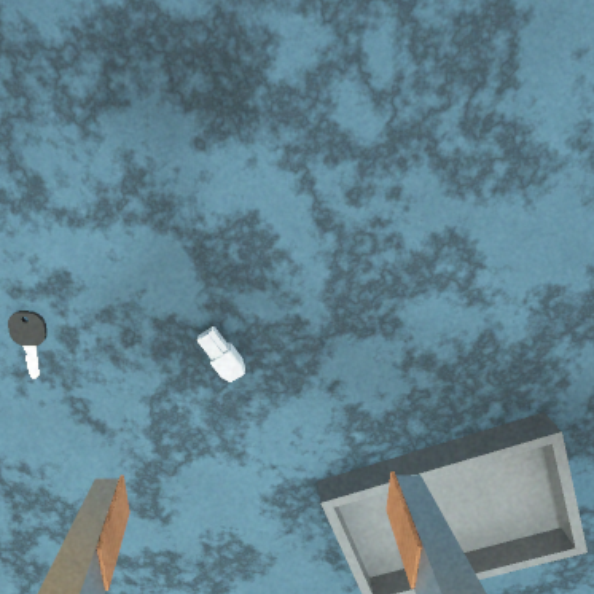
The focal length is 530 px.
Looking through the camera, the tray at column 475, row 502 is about 0.361 m away.
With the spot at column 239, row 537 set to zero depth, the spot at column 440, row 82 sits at -0.091 m.
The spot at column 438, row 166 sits 0.288 m from the camera.
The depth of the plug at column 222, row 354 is 0.302 m.
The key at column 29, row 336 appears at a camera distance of 0.300 m.
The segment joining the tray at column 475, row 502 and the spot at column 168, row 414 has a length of 0.213 m.
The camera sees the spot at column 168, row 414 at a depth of 0.328 m.
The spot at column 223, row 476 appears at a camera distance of 0.347 m.
